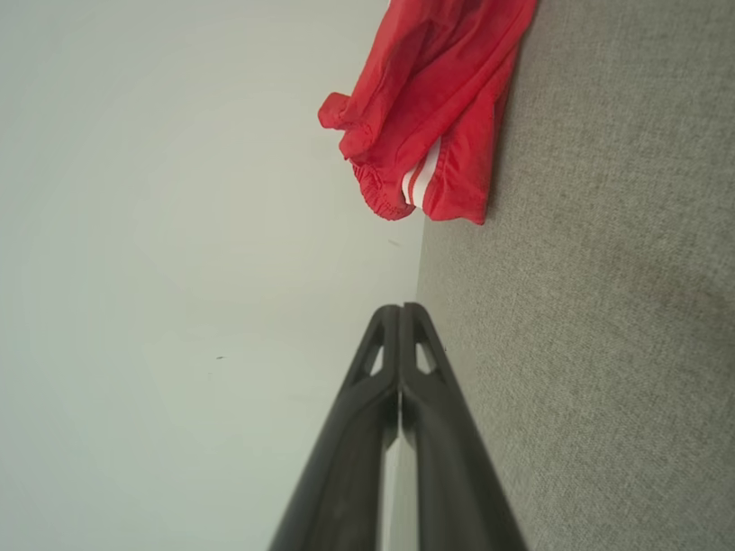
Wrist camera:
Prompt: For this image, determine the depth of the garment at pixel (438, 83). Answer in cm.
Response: 20.2 centimeters.

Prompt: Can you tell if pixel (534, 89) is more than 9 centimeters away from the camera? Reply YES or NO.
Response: YES.

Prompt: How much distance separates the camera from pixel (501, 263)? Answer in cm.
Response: 21.5 centimeters.

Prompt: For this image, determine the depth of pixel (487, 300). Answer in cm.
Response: 22.9 centimeters.

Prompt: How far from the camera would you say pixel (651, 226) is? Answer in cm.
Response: 12.7 centimeters.

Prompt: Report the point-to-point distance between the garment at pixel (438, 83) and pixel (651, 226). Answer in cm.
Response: 11.8 centimeters.

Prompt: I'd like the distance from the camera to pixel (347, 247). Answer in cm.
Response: 58.1 centimeters.

